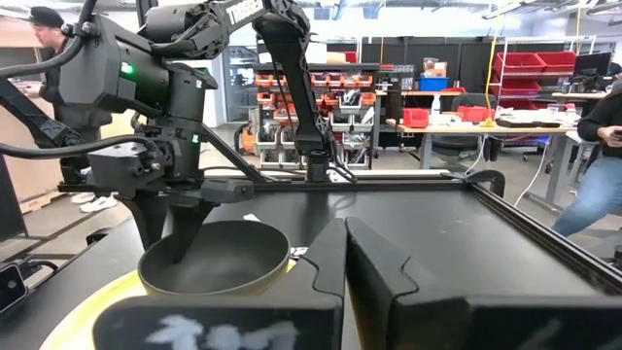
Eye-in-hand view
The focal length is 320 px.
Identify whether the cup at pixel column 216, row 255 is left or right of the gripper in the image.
Left
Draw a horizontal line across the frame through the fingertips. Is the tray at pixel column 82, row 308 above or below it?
Below
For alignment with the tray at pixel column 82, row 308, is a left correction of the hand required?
Yep
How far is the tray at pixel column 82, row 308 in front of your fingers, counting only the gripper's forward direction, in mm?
Roughly 153 millimeters
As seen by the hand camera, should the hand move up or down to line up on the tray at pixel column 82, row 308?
Down
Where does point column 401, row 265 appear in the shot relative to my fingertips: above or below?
Below
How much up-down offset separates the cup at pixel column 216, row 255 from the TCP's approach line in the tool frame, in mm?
Down by 168 millimeters
